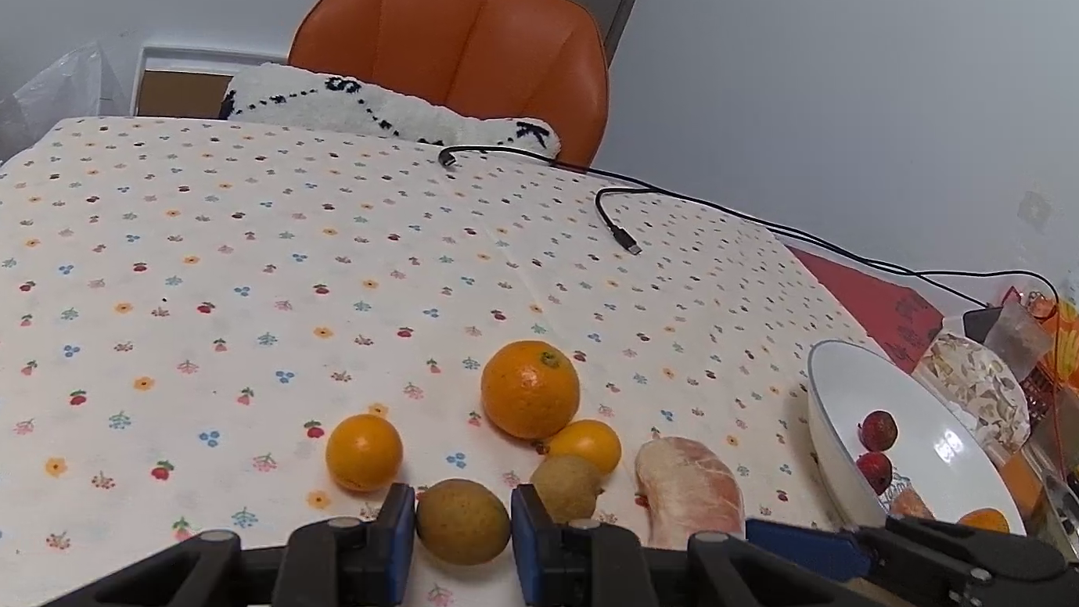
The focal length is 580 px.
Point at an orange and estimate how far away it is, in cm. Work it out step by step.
Pixel: (530, 386)
Edge pixels: (530, 340), (530, 439)
Apparent span = 439 − 340 = 99 px
Real span ≈ 3.8 cm
Distance = focal length × real span / apparent span = 580 × 3.8 / 99 = 22.3 cm
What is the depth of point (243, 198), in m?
0.312
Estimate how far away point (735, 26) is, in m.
1.165
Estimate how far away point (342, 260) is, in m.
0.292
